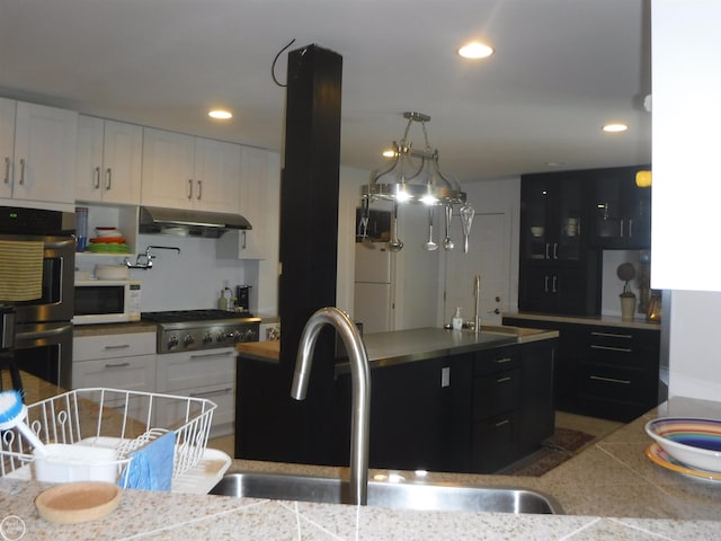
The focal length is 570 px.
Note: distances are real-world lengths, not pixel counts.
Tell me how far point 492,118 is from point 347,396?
206 cm

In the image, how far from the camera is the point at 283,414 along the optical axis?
2.58 meters

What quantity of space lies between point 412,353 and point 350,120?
67.1 inches

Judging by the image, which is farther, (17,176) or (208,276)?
(208,276)

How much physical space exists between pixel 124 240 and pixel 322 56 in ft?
7.72

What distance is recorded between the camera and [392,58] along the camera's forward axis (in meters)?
2.61

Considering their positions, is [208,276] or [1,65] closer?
[1,65]

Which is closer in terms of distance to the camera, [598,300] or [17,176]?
[17,176]

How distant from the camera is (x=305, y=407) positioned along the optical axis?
96.5 inches

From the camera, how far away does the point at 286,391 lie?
2.55 meters

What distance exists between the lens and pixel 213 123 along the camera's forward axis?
390 cm

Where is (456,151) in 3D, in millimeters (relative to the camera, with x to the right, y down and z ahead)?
(799, -986, 4691)

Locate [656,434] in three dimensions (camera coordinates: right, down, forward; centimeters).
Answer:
(69, 38, 131)

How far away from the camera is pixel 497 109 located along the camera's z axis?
11.2ft

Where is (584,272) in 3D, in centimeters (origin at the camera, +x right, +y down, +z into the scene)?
(212, 2, 536)

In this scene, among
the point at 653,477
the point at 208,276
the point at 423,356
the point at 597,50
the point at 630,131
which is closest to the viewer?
the point at 653,477

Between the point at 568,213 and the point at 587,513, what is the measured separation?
4.83m

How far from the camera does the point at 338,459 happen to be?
2570 mm

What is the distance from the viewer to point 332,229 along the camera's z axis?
8.34 feet

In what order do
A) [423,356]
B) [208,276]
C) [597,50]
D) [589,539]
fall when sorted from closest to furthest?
[589,539]
[597,50]
[423,356]
[208,276]

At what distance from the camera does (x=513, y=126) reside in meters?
3.81

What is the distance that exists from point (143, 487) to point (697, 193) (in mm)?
794

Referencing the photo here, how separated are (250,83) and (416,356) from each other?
5.56 feet
